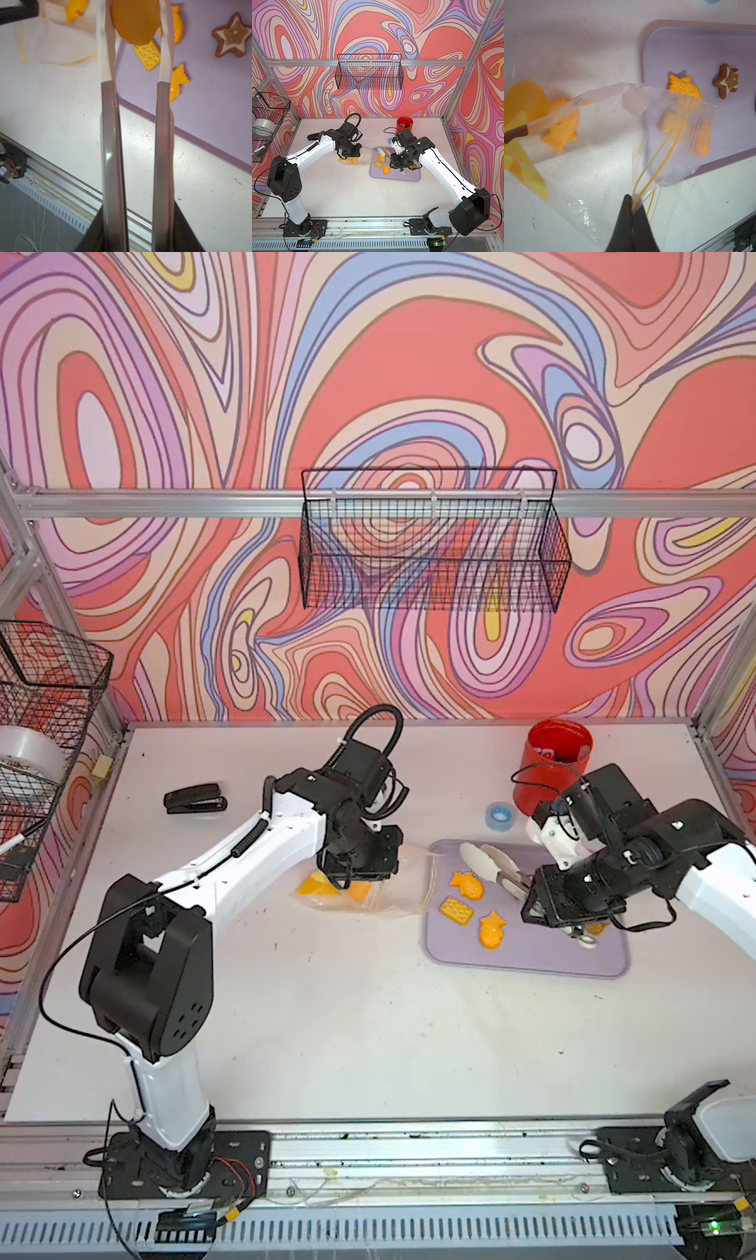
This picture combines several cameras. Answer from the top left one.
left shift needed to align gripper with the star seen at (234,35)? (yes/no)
no
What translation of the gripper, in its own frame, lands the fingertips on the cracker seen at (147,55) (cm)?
1 centimeter right; 6 centimeters up; 20 centimeters forward
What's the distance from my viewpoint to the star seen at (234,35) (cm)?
20 centimeters
